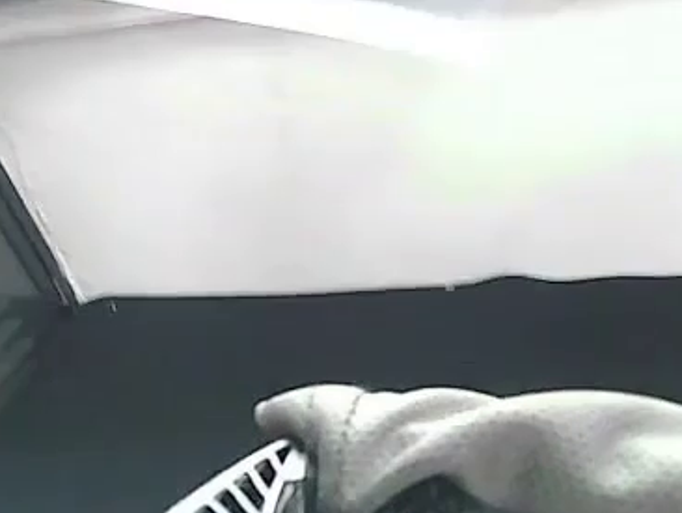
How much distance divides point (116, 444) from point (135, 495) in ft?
0.223

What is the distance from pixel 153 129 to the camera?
2.533ft

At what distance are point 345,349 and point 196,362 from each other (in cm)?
13.7

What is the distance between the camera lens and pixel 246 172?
771 millimetres

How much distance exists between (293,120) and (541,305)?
0.260 metres

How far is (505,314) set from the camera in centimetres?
70.4

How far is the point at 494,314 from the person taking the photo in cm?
70.8

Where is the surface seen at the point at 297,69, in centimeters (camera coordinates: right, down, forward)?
(-3.5, -15.0, 70.0)

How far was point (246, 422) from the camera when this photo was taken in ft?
2.180

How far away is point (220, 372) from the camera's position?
2.403 ft

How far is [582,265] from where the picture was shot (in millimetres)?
725

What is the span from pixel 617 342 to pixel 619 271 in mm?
101

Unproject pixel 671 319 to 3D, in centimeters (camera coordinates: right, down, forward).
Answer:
(25.7, 4.9, 64.3)

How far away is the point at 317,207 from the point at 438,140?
13.4 cm

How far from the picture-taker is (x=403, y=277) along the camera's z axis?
78.9 centimetres

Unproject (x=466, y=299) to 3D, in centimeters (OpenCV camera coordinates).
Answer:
(11.0, 3.7, 73.5)

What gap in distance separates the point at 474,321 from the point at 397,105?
0.189 meters

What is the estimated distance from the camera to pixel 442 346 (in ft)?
2.255
